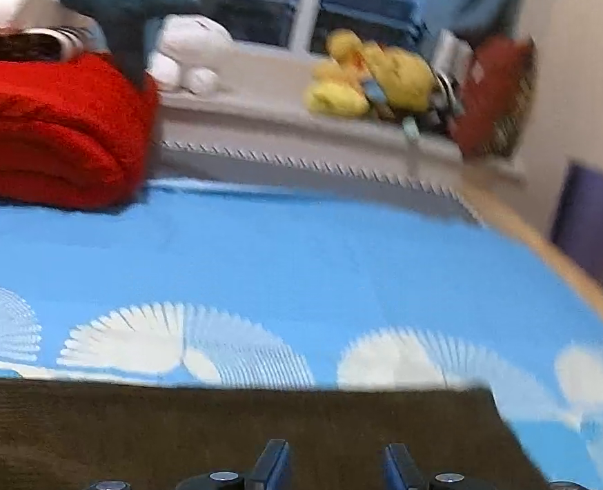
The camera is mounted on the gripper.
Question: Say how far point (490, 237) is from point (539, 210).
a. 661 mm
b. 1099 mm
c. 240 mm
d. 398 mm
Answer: d. 398 mm

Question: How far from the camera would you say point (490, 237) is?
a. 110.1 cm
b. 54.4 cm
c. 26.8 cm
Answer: a. 110.1 cm

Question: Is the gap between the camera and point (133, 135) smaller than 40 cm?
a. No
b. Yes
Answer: a. No

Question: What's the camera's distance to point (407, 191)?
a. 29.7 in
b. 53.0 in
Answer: b. 53.0 in

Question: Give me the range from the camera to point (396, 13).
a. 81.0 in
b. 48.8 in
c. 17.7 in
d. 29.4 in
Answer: a. 81.0 in

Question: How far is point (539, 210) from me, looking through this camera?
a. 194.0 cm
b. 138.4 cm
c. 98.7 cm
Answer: b. 138.4 cm

